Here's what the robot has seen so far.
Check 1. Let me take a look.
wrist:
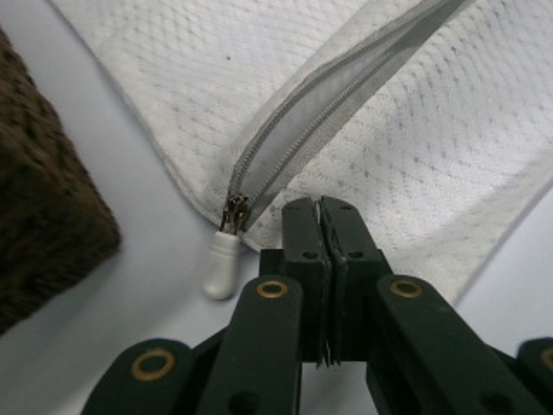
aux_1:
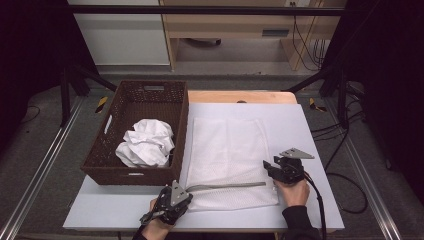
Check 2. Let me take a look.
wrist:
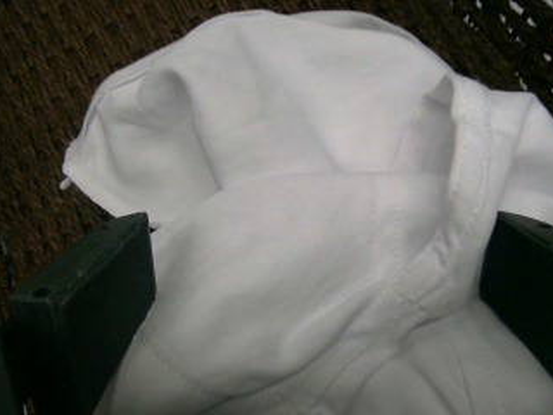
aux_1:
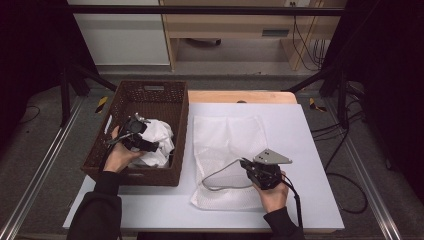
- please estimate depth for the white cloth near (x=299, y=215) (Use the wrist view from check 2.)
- Its depth is about 9.9 cm.
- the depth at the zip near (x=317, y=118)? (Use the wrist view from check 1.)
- Somewhere near 11.9 cm.
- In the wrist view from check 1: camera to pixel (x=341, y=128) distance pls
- That's 11.7 cm.
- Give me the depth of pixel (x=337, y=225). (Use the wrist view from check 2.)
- I'd estimate 9.6 cm.
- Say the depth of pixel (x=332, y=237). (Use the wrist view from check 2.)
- 9.6 cm or so.
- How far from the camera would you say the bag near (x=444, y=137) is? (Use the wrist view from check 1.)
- The bag near (x=444, y=137) sits about 11.9 cm away.
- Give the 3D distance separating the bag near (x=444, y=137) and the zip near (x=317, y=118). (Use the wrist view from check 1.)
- Best guess: 4.1 cm.
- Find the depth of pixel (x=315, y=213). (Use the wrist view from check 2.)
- That's 9.8 cm.
